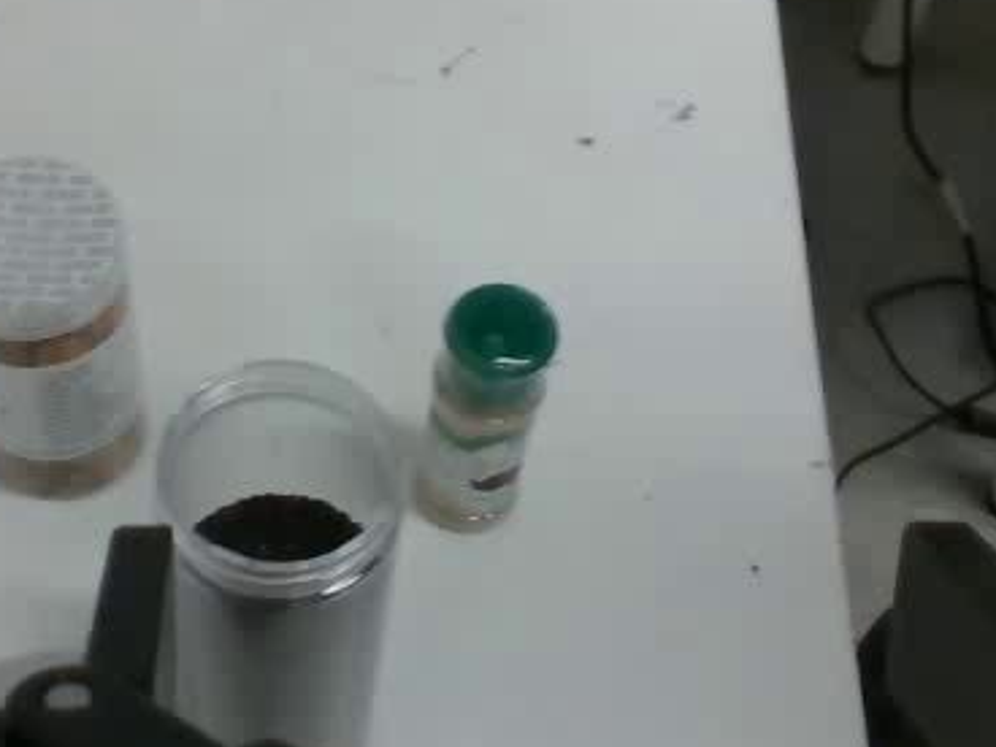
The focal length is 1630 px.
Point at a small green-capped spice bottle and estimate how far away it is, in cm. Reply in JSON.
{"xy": [502, 331], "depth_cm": 52.3}
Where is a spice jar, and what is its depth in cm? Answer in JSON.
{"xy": [23, 242], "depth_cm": 52.0}
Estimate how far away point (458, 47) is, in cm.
73.1
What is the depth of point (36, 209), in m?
0.527
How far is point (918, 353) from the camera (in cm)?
130.6
